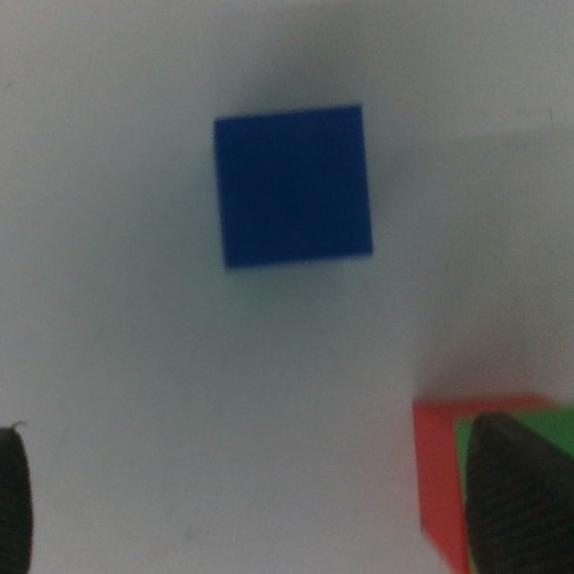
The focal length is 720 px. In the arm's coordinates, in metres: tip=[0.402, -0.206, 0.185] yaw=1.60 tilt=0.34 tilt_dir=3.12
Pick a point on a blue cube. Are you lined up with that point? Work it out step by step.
Blue cube: at (292, 174)
Going straight down, the gripper lands at: (236, 347)
Gap right in the picture ≈ 0.020 m
Gap up in the picture ≈ 0.061 m
Picture right, in the arm's axes = (cos(yaw), sin(yaw)) = (cos(1.60), sin(1.60)) = (-0.029, 1.000)
Picture up, in the arm's axes = (-sin(yaw), cos(yaw)) = (-1.000, -0.029)
Move = gap right * picture right + gap up * picture up = 0.020 * (-0.029, 1.000) + 0.061 * (-1.000, -0.029) = (-0.062, 0.018) m
Target = tip + move = (0.402, -0.206) + (-0.062, 0.018) = (0.340, -0.188) m
Distance to move = sqrt((-0.062)^2 + 0.018^2) = 0.065 m
Lined up (within 0.02 m)? 0.065 >= 0.02, so no
